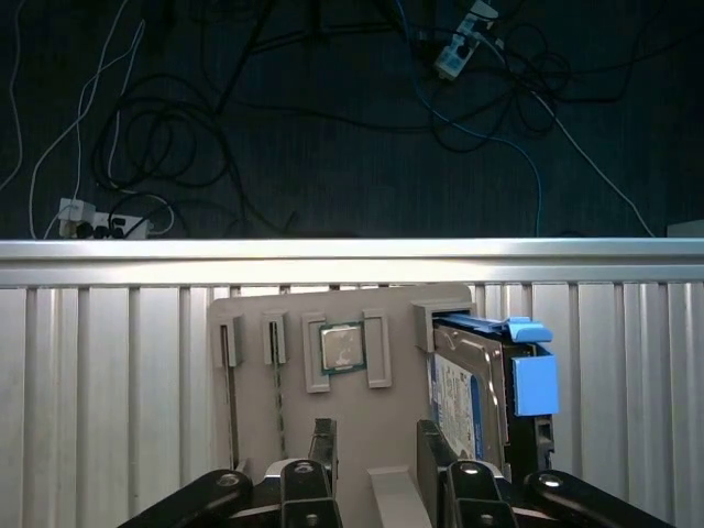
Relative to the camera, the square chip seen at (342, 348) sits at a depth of 33 centimeters.
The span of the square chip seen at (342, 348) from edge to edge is 3 centimeters.
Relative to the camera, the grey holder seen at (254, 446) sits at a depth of 34 centimeters.
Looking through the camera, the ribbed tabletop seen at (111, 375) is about 34 centimeters away.
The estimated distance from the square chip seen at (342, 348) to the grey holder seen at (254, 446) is 10 centimeters.
